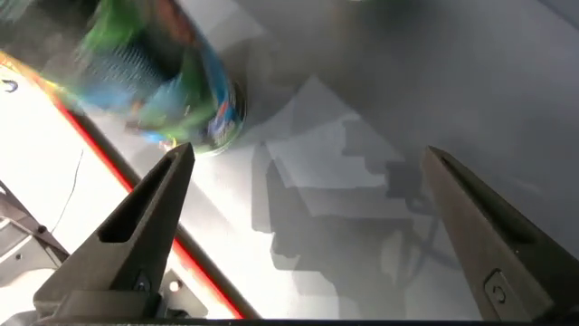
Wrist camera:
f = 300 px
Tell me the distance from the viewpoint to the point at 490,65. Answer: Estimated at 220mm.
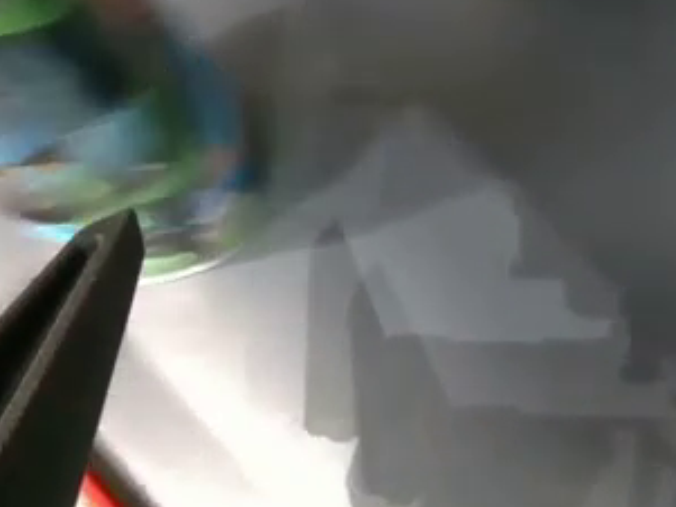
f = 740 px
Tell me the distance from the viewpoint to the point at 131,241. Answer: Estimated at 122mm.
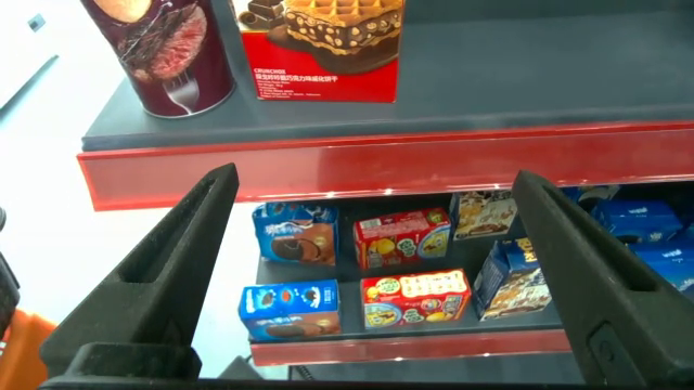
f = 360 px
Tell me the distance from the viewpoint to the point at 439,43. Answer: Estimated at 280mm.
